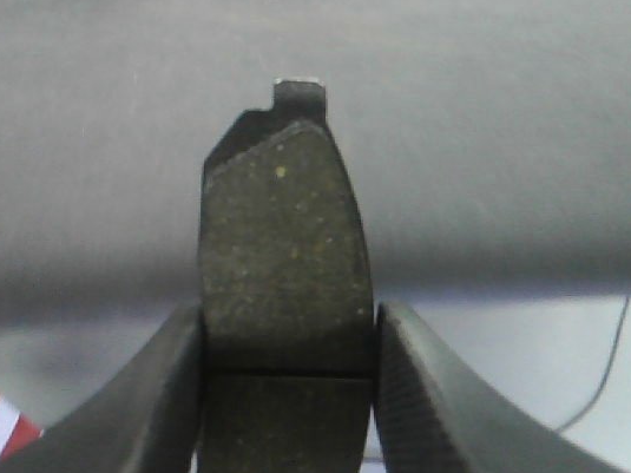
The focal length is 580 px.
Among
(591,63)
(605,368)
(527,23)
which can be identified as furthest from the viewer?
(605,368)

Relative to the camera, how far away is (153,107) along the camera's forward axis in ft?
1.718

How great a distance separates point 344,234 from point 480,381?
1.51 inches

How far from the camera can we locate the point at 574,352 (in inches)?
50.20

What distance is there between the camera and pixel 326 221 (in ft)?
0.381

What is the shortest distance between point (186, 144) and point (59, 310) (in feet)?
0.556

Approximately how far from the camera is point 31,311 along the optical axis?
41.5 cm

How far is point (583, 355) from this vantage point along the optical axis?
1.288 meters

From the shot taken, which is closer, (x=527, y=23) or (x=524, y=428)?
(x=524, y=428)

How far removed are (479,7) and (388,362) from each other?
2.266 feet

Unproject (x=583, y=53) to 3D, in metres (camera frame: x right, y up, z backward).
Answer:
(0.290, 0.199, -0.633)

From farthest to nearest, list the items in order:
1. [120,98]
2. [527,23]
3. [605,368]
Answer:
[605,368] → [527,23] → [120,98]

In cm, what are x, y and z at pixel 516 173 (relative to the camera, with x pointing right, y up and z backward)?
(16.6, 5.2, -48.6)

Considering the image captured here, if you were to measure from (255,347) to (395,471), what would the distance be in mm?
33

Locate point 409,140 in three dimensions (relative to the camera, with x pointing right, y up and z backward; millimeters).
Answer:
(83, 84, -508)

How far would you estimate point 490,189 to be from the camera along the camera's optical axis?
47.3 centimetres

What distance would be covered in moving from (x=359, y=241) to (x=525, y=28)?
0.643 metres

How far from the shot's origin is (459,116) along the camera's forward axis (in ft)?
1.766

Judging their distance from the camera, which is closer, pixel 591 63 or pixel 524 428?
pixel 524 428

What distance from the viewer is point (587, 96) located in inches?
22.64

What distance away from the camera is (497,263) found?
17.56 inches

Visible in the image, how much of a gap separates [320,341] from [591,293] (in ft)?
1.370

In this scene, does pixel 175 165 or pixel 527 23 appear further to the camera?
pixel 527 23
